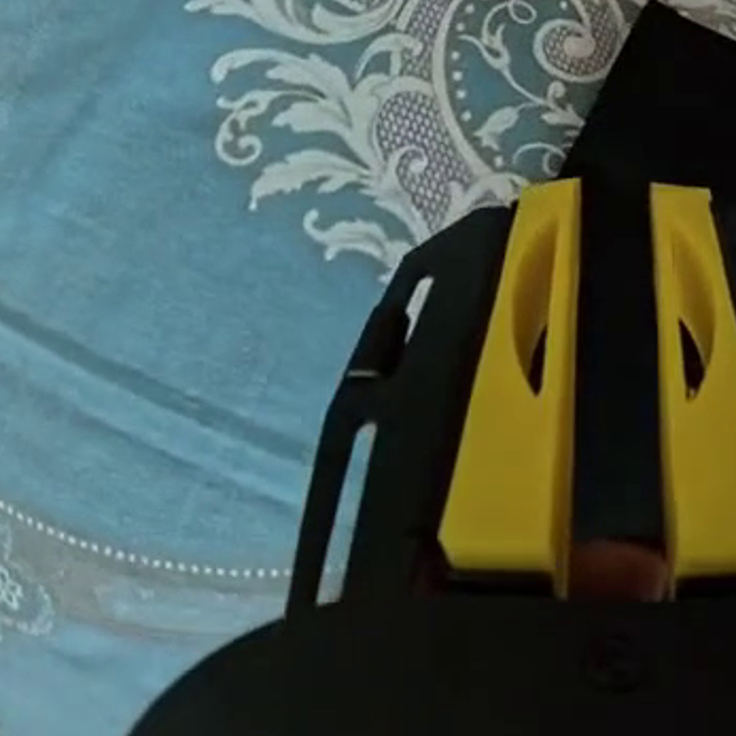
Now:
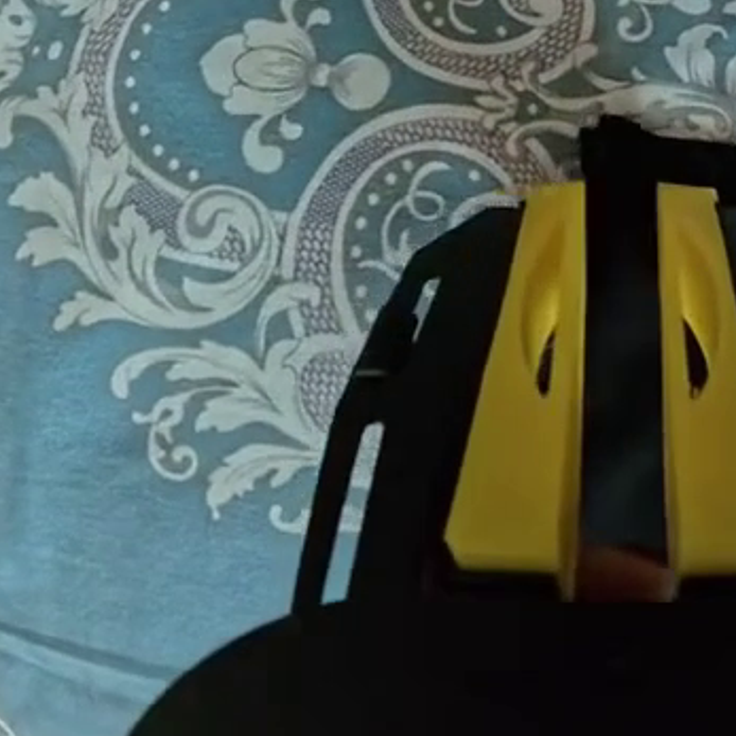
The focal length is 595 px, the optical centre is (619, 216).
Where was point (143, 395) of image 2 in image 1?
[235, 84]
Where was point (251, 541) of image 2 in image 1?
[275, 239]
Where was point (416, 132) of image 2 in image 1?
out of view
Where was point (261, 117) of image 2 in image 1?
out of view
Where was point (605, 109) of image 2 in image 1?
out of view
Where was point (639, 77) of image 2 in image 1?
out of view
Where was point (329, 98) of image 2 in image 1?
out of view
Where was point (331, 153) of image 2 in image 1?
out of view
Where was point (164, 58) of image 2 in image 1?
out of view
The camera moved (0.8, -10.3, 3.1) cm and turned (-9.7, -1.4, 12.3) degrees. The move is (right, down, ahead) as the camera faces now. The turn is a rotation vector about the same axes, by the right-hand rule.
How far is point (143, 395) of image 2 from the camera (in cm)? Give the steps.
In image 1: (235, 84)
Lens distortion: too large to triangulate
Depth by eye ≈ 14.5 cm
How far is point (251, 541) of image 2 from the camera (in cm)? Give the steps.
In image 1: (275, 239)
Lens distortion: too large to triangulate
Depth by eye ≈ 15.2 cm
